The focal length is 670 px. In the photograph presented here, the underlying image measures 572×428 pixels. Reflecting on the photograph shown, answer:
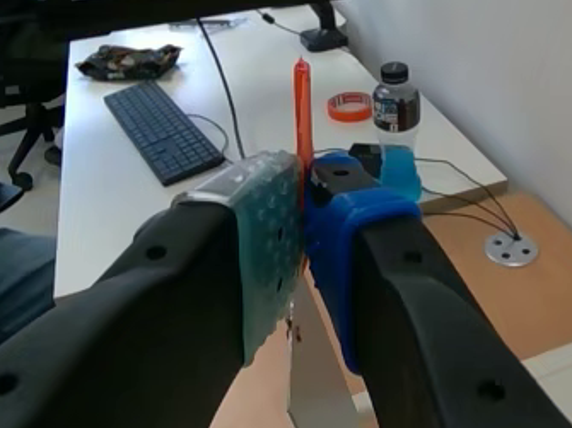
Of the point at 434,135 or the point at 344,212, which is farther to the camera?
the point at 434,135

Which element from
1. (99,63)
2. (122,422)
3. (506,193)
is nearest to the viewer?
(122,422)

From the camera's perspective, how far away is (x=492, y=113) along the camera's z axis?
1.100 meters

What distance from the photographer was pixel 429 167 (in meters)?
1.107

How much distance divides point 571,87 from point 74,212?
796 millimetres

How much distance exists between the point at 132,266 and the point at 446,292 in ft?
0.133

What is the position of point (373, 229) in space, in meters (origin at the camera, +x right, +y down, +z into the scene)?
(0.013, 0.002, 0.101)

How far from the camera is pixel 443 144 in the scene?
1.163 metres

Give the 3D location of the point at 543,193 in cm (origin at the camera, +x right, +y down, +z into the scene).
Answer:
(40.2, -3.1, 100.5)

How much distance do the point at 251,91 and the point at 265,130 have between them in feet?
0.583

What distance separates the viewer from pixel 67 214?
113.3cm

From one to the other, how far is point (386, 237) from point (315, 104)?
4.167 ft

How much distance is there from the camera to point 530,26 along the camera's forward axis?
919mm

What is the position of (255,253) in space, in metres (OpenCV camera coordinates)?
(-0.005, 0.006, 0.111)

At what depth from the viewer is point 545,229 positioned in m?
0.962

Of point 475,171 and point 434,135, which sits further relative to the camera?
point 434,135

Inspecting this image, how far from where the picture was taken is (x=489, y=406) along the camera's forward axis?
0.211ft

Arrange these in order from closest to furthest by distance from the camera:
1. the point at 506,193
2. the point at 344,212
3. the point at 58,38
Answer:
the point at 344,212 < the point at 506,193 < the point at 58,38

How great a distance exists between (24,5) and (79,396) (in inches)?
101.42

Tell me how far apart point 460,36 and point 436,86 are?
6.58 inches

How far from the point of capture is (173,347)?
89 millimetres

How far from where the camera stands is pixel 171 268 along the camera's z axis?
0.293 feet

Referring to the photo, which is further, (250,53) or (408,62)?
(250,53)
